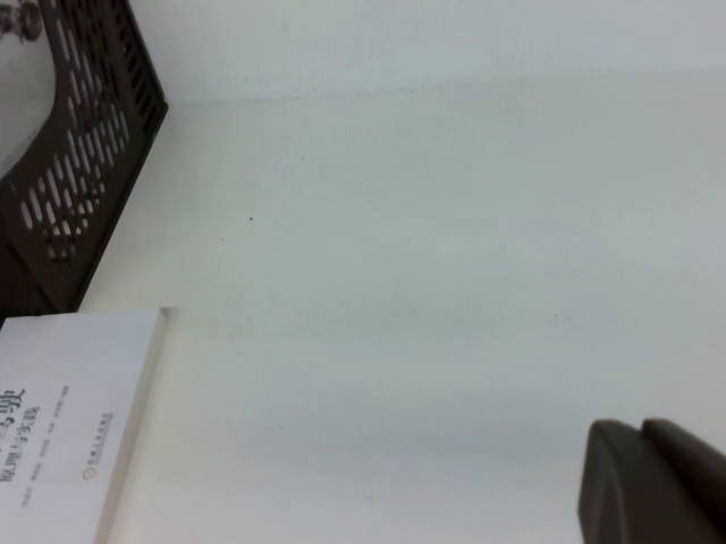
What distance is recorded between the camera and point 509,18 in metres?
0.52

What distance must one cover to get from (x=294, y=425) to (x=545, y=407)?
5.18 inches

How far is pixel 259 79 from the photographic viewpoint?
1.884 ft

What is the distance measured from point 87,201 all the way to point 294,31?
0.683 ft

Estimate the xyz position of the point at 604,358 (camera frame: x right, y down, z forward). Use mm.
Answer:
(131, 39, 373)

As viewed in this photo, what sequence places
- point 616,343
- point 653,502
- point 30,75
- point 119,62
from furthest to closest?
1. point 119,62
2. point 30,75
3. point 616,343
4. point 653,502

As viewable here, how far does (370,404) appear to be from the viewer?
37.0 cm

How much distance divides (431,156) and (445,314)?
15.1cm

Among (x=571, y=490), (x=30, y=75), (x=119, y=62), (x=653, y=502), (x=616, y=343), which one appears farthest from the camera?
(x=119, y=62)

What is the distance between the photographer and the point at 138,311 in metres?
0.42

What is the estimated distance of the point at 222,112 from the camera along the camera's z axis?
0.58 meters

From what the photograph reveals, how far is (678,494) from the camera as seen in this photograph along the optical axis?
0.290ft

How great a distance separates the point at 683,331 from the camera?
37.9 cm

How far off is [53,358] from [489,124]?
13.60 inches

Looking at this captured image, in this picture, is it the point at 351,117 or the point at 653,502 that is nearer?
the point at 653,502

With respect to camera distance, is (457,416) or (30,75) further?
(30,75)

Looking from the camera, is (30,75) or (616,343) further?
(30,75)

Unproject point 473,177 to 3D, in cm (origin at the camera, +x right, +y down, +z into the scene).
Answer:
(8.0, -7.8, 48.7)

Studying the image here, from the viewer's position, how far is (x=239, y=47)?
0.55 meters

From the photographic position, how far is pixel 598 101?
52.8 cm

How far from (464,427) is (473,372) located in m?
0.04

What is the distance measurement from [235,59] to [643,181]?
32.8 cm

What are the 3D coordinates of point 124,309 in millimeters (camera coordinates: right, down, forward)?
(-150, 15, 439)
